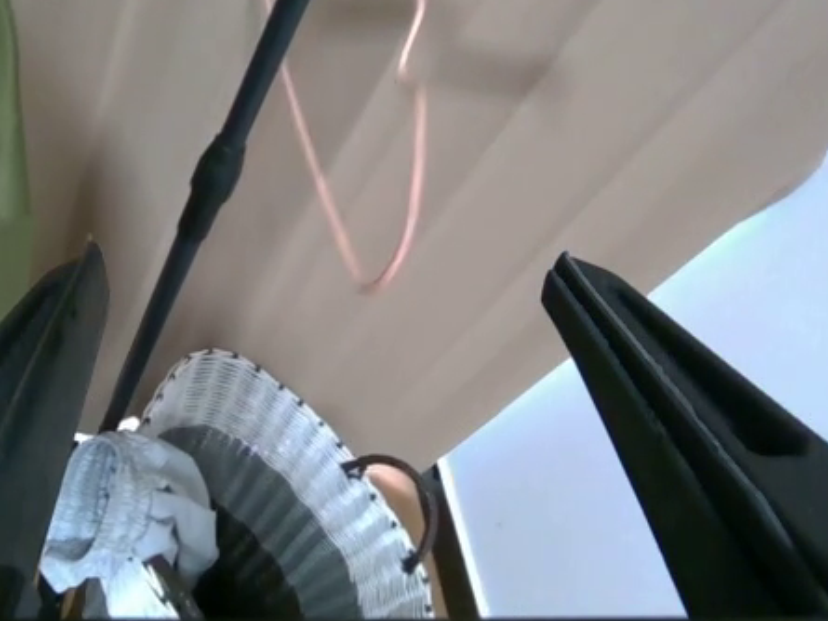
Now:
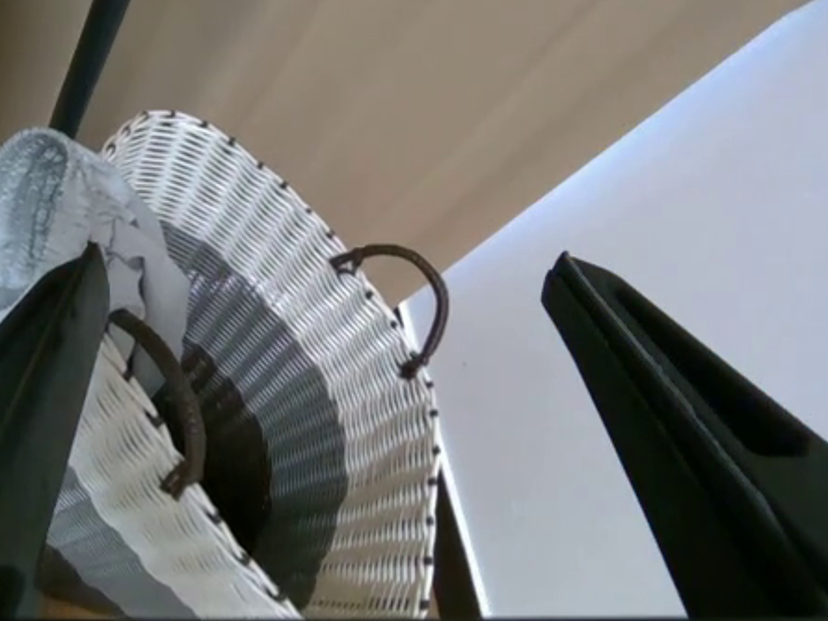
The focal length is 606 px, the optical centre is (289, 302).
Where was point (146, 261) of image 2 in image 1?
[176, 516]
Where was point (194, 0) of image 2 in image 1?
[230, 255]
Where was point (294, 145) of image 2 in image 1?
[324, 341]
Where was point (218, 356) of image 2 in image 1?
[260, 534]
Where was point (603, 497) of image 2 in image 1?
out of view
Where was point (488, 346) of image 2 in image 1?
[517, 510]
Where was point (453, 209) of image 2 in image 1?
[473, 381]
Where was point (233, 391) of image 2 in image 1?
[275, 564]
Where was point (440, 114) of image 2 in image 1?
[444, 313]
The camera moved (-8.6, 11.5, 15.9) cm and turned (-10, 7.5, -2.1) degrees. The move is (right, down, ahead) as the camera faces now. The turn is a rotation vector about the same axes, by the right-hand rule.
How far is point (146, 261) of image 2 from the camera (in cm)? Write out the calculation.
Same point in image 1: (176, 516)
Lens distortion: small
Without the rotation = (176, 516) rotated by (10, -7.5, 2.1) degrees = (92, 402)
Disparity in y = 402 - 261 = 141 px
Pixels from centre = 402 - 302 = 100 px
Depth = (focal length · move down - pixels from centre · move ahead) / disparity = (606 · 11.5 - 100 · 15.9) / 141 = (6969 - 1590) / 141 = 5379 / 141 = 38.1 cm
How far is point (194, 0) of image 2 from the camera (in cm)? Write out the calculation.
Same point in image 1: (230, 255)
Lens distortion: small
Without the rotation = (230, 255) rotated by (10, -7.5, 2.1) degrees = (149, 140)
Disparity in y = 140 - 0 = 140 px
Pixels from centre = 140 - 302 = -162 px
Depth = (focal length · move down - pixels from centre · move ahead) / disparity = (606 · 11.5 - (-162) · 15.9) / 140 = (6969 - (-2575.8)) / 140 = 9544.8 / 140 = 68.2 cm
